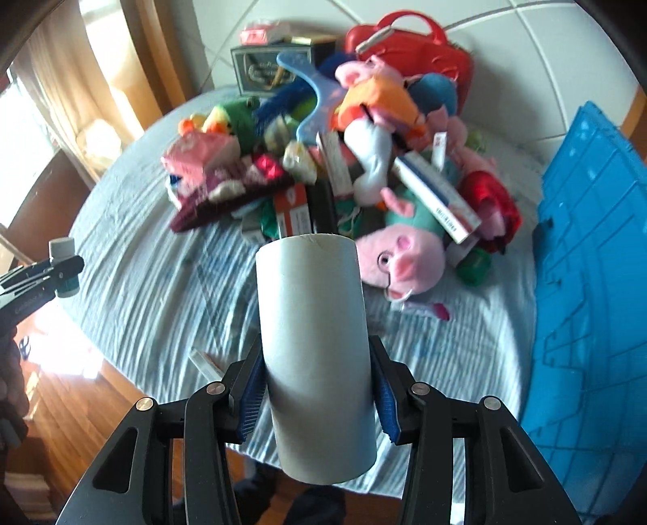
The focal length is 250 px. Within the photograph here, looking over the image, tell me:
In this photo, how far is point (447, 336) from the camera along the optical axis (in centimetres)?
30.2

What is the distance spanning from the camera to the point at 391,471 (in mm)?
231

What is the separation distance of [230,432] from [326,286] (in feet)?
0.200

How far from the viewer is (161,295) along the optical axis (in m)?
0.342

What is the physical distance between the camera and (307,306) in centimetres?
8.9

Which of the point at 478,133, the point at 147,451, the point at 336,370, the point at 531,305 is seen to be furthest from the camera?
the point at 478,133

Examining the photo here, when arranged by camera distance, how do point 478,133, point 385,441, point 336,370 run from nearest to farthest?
point 336,370, point 385,441, point 478,133

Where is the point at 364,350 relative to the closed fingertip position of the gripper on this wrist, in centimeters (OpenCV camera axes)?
(1.7, -0.7, -3.5)

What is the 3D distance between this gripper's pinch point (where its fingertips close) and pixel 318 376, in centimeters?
4.5

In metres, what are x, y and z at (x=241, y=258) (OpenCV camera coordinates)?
(-0.117, -0.027, 0.364)

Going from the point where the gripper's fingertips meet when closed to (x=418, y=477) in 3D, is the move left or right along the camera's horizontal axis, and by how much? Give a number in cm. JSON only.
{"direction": "right", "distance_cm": 2.3}

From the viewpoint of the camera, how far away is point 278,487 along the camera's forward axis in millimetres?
718

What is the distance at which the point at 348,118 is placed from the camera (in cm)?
30.4

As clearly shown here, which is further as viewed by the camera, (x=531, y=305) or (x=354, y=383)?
(x=531, y=305)

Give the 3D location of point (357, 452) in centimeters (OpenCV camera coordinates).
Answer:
(1.5, 7.0, 8.0)

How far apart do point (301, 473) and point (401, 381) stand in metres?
0.057

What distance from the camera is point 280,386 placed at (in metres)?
0.088

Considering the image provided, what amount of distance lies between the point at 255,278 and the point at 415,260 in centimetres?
21.7

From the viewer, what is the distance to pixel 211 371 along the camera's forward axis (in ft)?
0.885

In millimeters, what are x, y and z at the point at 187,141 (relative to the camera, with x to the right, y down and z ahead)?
(-234, -240, 352)

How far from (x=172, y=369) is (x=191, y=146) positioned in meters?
0.361

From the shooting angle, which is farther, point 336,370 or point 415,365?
point 415,365

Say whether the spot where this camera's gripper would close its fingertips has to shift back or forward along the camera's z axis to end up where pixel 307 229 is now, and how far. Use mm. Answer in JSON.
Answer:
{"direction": "forward", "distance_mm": 184}

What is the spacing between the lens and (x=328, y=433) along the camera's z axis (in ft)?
0.262

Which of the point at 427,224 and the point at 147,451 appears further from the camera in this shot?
the point at 427,224

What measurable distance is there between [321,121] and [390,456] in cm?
49.3

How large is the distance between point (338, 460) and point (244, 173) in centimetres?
34.1
